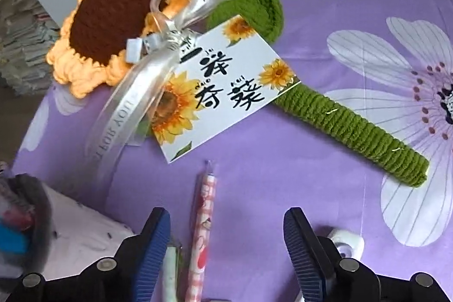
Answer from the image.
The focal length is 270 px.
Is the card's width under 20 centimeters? Yes
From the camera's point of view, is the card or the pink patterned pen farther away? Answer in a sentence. I'd go with the card.
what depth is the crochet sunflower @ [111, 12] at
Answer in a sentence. I'd say 22.0 centimeters.
